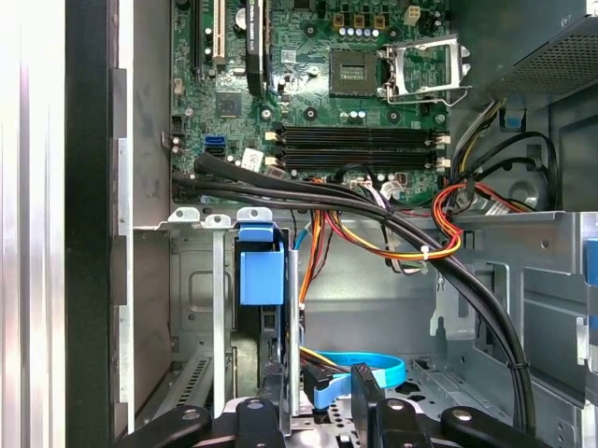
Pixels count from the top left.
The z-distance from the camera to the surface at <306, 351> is 23 centimetres.
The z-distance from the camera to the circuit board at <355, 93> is 33 centimetres.
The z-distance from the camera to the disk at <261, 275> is 18 centimetres.
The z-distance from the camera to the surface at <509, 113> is 35 centimetres.
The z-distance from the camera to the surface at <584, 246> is 19 centimetres.
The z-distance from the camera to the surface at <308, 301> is 34 centimetres.
